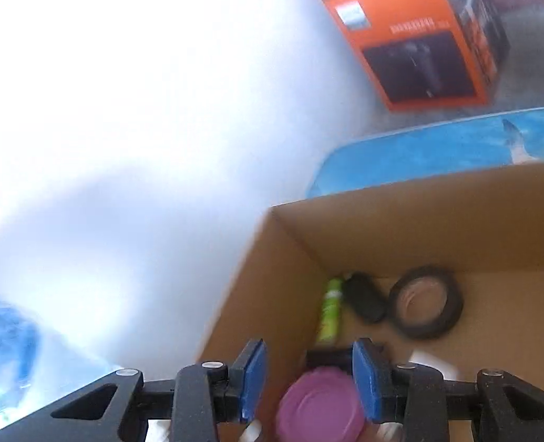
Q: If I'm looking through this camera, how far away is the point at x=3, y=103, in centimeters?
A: 66 centimeters
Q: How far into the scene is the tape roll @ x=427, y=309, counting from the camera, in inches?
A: 12 inches
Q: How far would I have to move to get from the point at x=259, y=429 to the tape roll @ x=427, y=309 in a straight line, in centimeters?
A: 18 centimeters
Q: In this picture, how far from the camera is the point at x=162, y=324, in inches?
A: 36 inches
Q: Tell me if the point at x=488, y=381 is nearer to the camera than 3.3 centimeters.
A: no
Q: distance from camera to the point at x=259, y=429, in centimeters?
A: 31 centimeters
